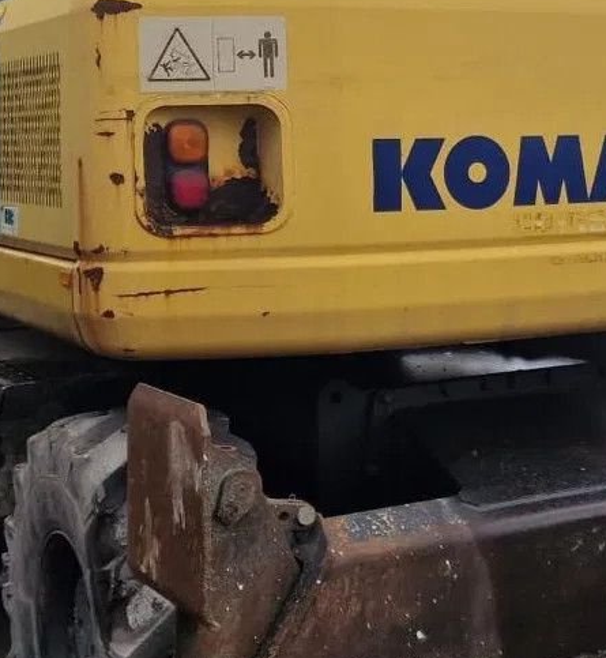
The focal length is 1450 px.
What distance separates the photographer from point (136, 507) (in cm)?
286

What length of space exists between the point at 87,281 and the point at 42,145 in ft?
1.58

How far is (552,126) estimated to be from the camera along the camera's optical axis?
327 centimetres

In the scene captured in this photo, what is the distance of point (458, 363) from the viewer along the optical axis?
407cm

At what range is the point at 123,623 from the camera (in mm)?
3198

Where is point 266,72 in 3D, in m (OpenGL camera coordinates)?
(-0.08, 0.54, -3.07)

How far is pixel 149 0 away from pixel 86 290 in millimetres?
623

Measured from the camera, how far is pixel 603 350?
4174 mm

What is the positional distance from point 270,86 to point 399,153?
317 mm

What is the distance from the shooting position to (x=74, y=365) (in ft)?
13.9

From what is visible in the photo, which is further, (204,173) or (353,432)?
(353,432)

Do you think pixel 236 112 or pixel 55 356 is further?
pixel 55 356

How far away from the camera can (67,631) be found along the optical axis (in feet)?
12.2

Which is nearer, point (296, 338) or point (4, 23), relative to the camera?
point (296, 338)

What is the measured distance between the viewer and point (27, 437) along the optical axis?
3956 mm

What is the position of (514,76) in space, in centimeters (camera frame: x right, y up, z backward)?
(48, 57, -323)

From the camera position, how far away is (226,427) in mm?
3131

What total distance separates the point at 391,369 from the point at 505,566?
86 centimetres

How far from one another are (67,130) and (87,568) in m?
0.98

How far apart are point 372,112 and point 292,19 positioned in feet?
0.85

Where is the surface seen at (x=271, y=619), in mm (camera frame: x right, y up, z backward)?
(-61, -580, -2921)
